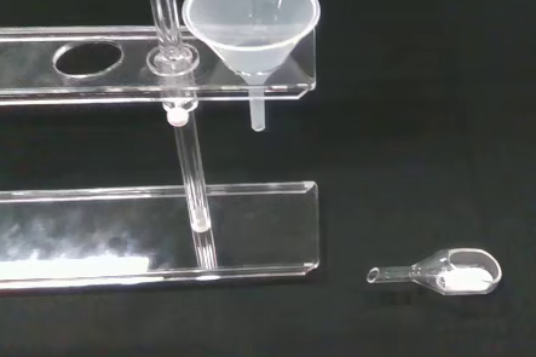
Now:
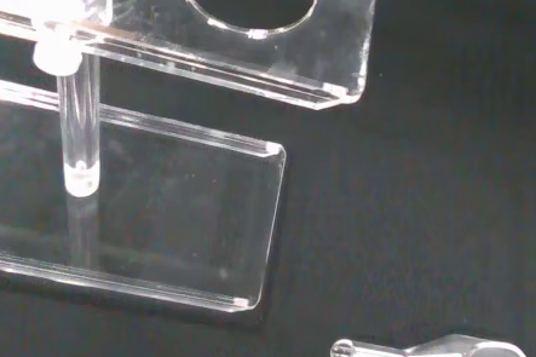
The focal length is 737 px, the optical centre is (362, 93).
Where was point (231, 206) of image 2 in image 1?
[290, 220]
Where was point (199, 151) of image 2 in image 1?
[265, 197]
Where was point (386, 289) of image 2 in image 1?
[396, 243]
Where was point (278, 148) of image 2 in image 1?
[312, 183]
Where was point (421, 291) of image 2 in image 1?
[419, 239]
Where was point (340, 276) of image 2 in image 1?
[366, 242]
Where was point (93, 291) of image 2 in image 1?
[222, 280]
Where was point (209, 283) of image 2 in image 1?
[287, 260]
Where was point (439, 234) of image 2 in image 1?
[424, 207]
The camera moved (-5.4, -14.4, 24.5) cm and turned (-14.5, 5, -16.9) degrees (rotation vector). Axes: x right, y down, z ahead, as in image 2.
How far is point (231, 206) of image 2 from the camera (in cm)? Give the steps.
In image 1: (290, 220)
Lens distortion: small
With the camera's turn undone = (290, 220) rotated by (14.5, -5, 16.9) degrees = (219, -1)
Disparity in y = -1 - 206 = -207 px
Pixels from centre = -1 - 93 = -94 px
Depth = (focal length × move down - pixels from centre × move ahead) / disparity = (737 × (-14.4) - (-94) × 24.5) / (-207) = (-10612.8 - (-2303)) / (-207) = -8309.8 / (-207) = 40.1 cm
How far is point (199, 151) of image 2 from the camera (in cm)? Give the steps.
In image 1: (265, 197)
Lens distortion: small
With the camera's turn undone = (265, 197) rotated by (14.5, -5, 16.9) degrees = (200, -31)
Disparity in y = -31 - 151 = -182 px
Pixels from centre = -31 - 93 = -124 px
Depth = (focal length × move down - pixels from centre × move ahead) / disparity = (737 × (-14.4) - (-124) × 24.5) / (-182) = (-10612.8 - (-3038)) / (-182) = -7574.8 / (-182) = 41.6 cm
